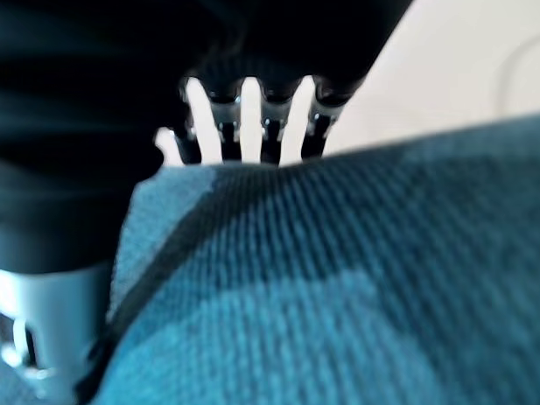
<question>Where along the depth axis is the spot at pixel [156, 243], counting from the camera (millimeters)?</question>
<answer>85 mm.</answer>
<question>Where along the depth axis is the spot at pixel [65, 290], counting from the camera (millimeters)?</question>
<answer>62 mm.</answer>
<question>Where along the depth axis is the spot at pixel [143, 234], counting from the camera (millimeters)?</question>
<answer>93 mm.</answer>
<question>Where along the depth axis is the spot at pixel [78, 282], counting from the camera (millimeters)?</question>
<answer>62 mm.</answer>
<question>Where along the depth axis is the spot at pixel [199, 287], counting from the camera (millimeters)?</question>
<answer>65 mm.</answer>
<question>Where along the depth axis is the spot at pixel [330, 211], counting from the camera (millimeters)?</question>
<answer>68 mm.</answer>
